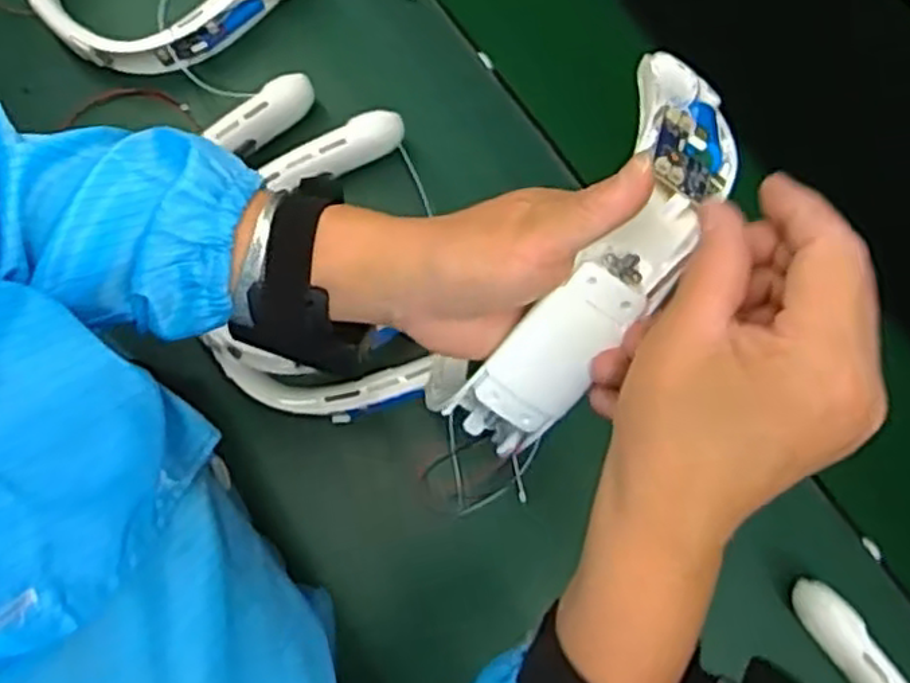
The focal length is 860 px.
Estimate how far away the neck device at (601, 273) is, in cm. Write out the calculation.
Endpoints: (708, 84), (471, 437)
Actual span ≈ 19.2 cm
Apparent span = √((708 − 471)² + (437 − 84)²) = 425 px
Distance = focal length × actual span / apparent span = 860 × 19.2 / 425 = 38.9 cm
